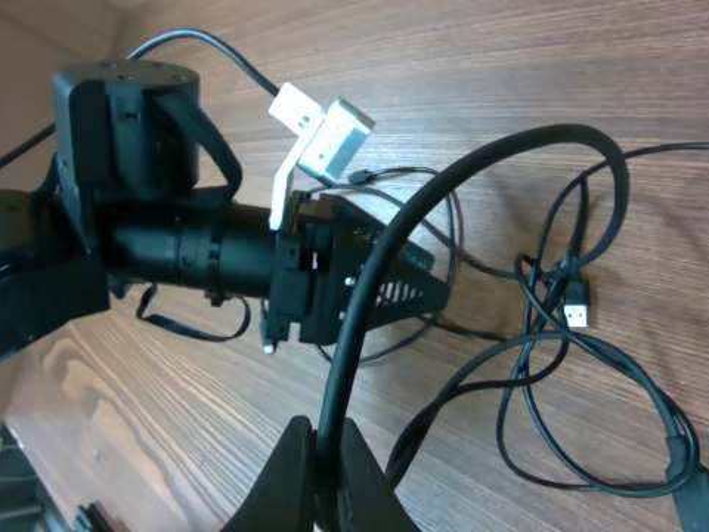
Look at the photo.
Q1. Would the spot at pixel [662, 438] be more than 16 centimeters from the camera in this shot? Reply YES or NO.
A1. YES

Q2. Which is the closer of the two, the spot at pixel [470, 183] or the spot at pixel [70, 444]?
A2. Between the spot at pixel [470, 183] and the spot at pixel [70, 444], the one more in the foreground is the spot at pixel [470, 183].

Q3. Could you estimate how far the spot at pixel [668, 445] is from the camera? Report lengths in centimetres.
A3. The depth of the spot at pixel [668, 445] is 25.6 centimeters.

